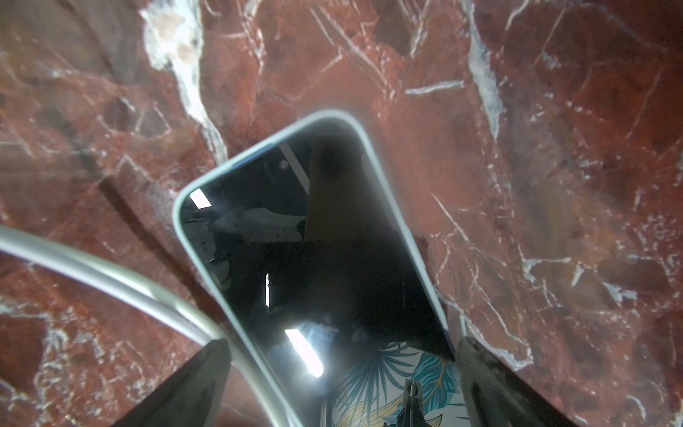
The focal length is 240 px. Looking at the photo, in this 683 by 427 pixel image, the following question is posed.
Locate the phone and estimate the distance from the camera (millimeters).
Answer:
[313,251], 98 millimeters

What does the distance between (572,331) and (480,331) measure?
42 mm

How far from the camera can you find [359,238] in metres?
0.098

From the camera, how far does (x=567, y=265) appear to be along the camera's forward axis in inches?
4.03

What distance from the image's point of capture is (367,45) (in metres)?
0.086

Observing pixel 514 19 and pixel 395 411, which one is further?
pixel 395 411

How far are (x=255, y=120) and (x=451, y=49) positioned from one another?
76mm

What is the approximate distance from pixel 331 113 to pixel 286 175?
0.092 feet

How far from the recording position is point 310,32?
85 mm

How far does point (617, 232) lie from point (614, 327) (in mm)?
42

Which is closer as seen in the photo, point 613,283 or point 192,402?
point 192,402

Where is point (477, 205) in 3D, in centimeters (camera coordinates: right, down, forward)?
(5.5, -0.3, 9.7)

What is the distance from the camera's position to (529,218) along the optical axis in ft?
0.324

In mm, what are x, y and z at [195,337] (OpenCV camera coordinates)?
(-63, 50, 103)

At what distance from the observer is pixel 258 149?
0.300 ft

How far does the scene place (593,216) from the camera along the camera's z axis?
0.099 m

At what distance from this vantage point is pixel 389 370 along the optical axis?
10.8 centimetres
